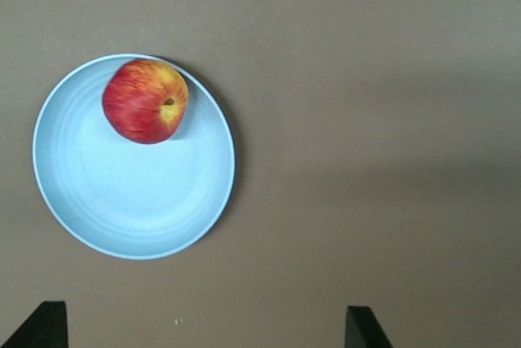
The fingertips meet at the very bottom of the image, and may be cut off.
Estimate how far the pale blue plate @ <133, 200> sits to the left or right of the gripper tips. I'd say 9.4 cm left.
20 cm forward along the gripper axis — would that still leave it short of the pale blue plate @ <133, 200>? Yes
